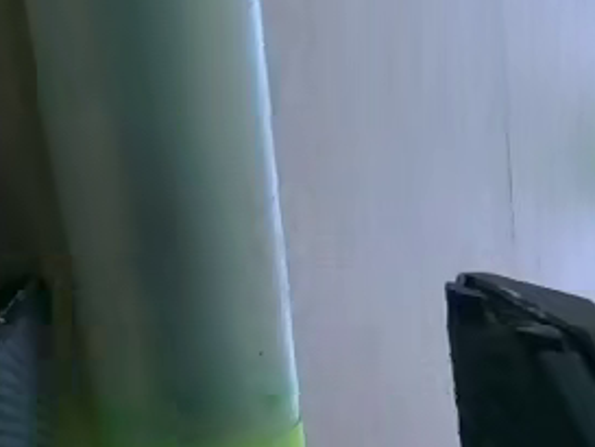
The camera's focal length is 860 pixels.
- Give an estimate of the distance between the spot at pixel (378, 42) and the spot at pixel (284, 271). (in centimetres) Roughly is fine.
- 8 cm
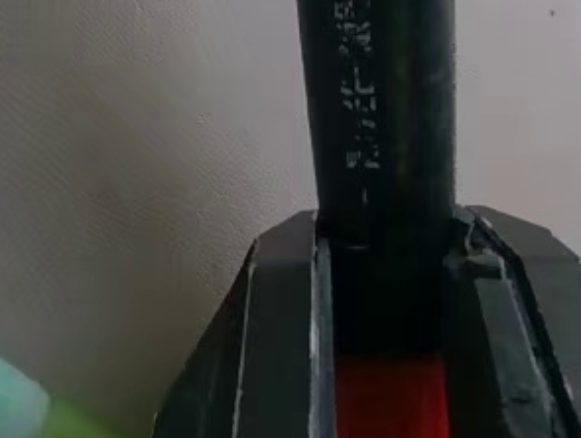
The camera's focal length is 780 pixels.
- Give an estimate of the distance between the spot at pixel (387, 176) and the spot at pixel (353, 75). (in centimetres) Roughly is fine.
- 1 cm
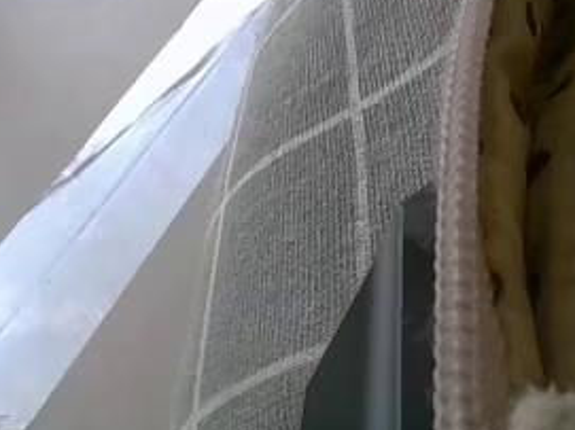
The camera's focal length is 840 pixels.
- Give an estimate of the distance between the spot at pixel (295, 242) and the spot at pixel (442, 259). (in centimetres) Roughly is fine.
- 6 cm
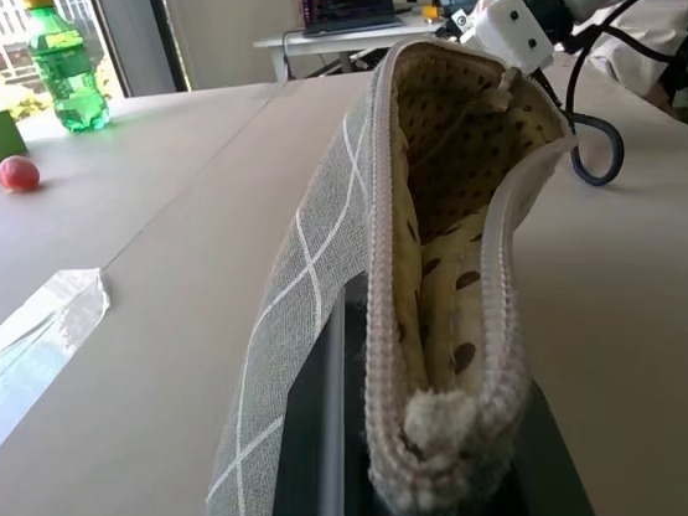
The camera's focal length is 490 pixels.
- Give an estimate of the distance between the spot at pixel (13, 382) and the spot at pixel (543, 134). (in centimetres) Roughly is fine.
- 24 cm
